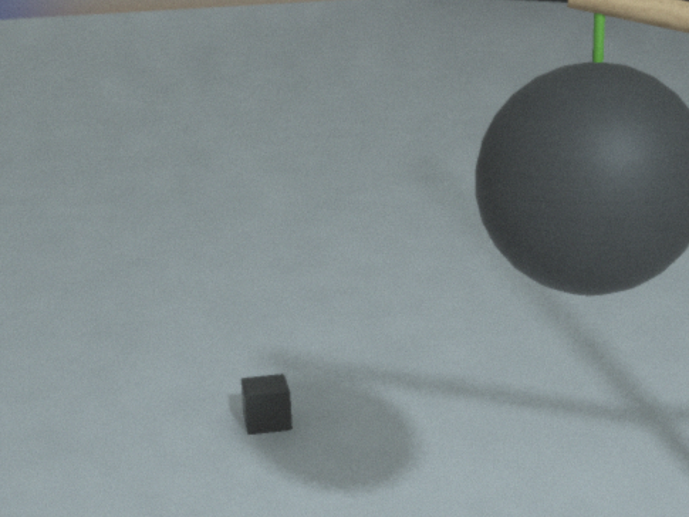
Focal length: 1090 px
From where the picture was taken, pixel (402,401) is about 0.66 meters away.
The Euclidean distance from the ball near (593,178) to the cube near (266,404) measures 0.37 meters.
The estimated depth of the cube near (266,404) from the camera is 0.62 meters.
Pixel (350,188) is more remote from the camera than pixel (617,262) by 0.95 meters.
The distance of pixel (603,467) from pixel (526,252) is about 0.31 meters.
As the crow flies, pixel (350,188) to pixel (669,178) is 0.96 meters.
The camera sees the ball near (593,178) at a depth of 0.28 meters.
